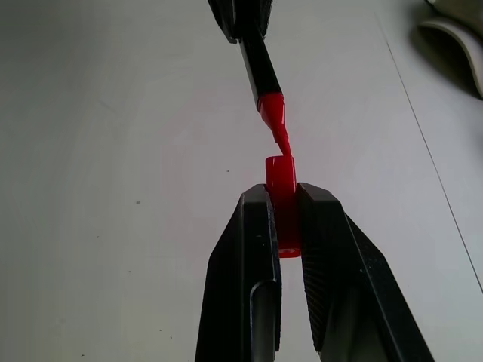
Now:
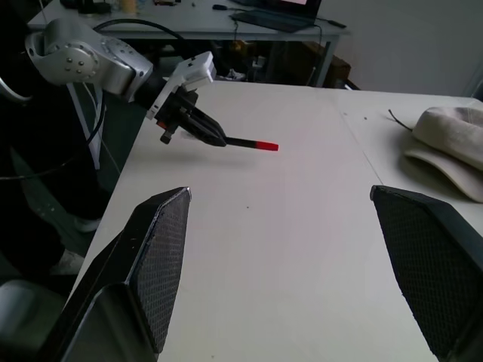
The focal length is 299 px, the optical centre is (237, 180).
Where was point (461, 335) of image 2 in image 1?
on the gripper
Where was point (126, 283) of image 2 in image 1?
on the gripper
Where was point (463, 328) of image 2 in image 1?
on the gripper
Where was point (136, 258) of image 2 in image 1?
on the gripper
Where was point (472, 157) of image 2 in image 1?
out of view
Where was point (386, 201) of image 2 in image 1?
on the gripper
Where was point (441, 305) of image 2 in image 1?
on the gripper
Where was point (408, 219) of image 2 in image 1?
on the gripper
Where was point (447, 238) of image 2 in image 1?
on the gripper
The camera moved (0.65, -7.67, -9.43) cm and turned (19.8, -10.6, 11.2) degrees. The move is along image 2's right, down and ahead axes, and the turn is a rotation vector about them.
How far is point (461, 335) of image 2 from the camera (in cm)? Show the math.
In image 1: it moves with the camera, so can't triangulate
Depth ≈ 6.3 cm
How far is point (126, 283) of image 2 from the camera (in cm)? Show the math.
In image 1: it moves with the camera, so can't triangulate
Depth ≈ 5.8 cm
